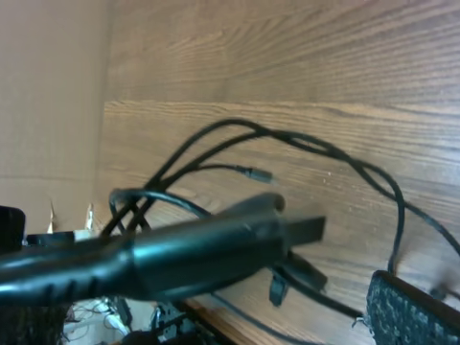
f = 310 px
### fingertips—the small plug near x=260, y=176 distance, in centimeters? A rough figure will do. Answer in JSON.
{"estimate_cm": 36}

